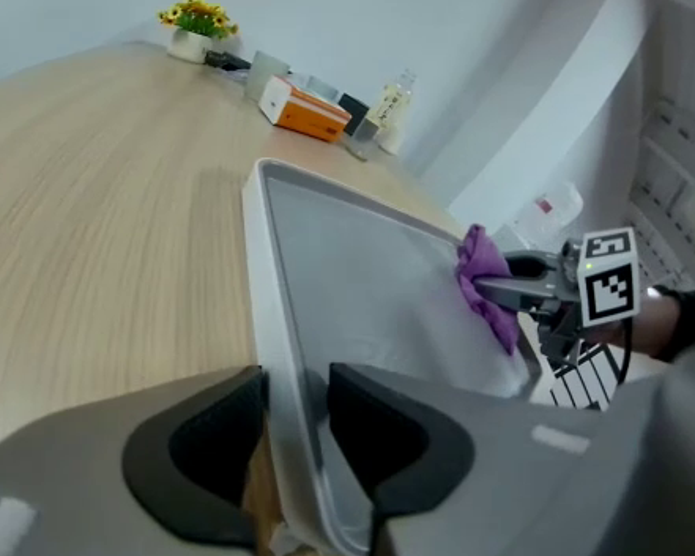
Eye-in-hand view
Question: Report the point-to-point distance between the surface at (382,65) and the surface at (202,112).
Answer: approximately 0.79 m

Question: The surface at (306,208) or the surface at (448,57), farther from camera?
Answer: the surface at (448,57)

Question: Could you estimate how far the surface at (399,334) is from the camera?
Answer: approximately 0.16 m

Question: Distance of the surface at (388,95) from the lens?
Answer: approximately 0.42 m

